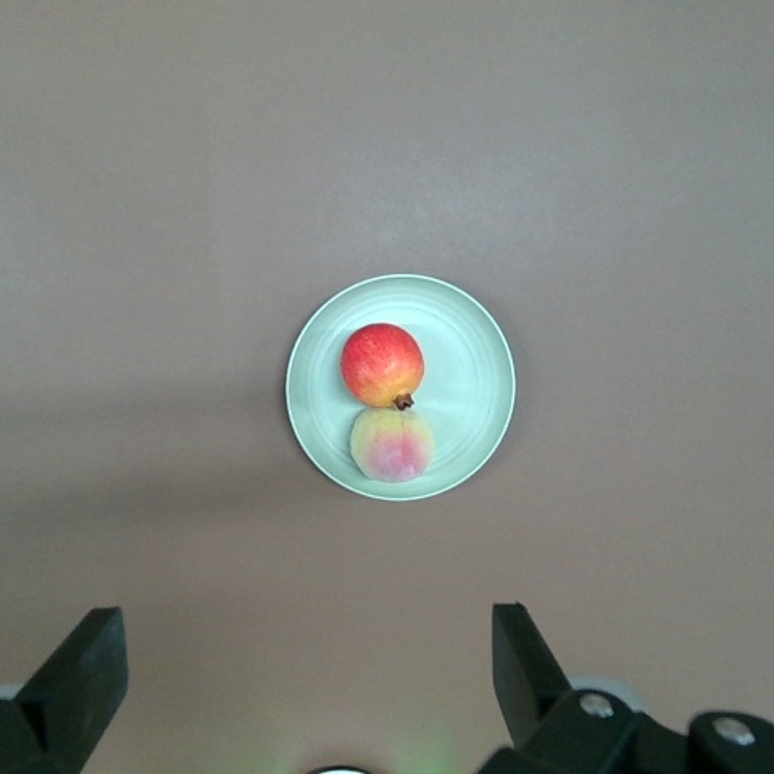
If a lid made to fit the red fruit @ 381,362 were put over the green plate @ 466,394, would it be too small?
yes
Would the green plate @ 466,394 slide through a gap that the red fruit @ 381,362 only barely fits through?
no
